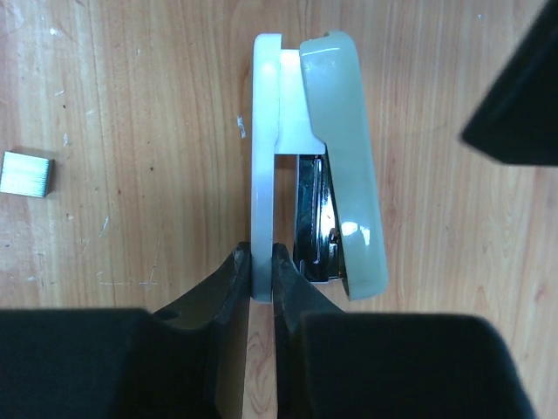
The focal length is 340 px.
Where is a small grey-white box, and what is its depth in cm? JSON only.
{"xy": [26, 174], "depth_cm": 11.0}
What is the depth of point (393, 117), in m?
0.18
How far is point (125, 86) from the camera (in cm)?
12.4
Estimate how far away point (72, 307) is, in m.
0.13
